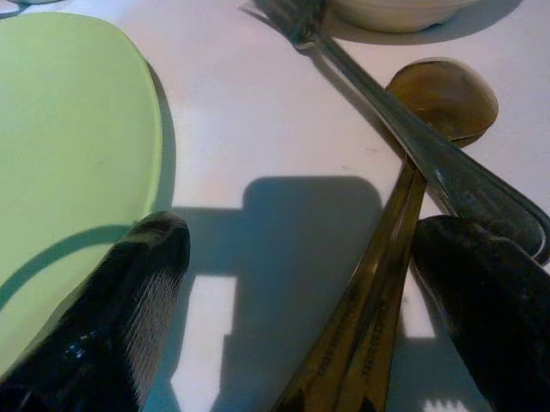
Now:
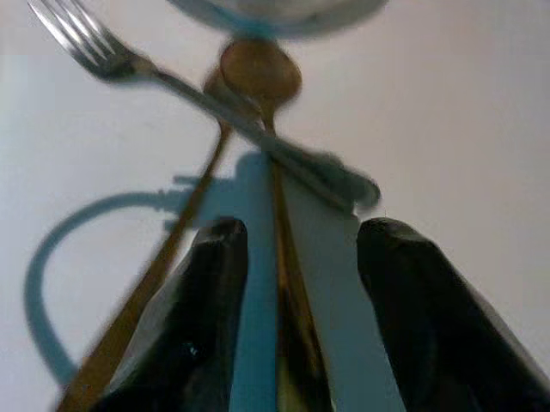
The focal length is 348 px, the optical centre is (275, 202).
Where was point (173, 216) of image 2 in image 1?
hidden
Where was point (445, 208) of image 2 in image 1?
out of view
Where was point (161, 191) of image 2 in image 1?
hidden
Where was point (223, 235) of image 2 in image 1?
on the gripper
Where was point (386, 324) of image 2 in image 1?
on the gripper
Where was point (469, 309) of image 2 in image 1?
on the gripper
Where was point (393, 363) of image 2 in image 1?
on the gripper
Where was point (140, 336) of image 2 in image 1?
on the gripper
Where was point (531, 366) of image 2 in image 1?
on the gripper
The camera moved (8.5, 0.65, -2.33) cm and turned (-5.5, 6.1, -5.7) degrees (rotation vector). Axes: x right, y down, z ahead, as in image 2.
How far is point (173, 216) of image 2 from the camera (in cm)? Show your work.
Same point in image 1: hidden, so can't triangulate
Depth by eye ~ 13.3 cm
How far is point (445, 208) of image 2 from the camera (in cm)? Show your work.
Same point in image 1: out of view, so can't triangulate
Depth by eye ~ 14.8 cm
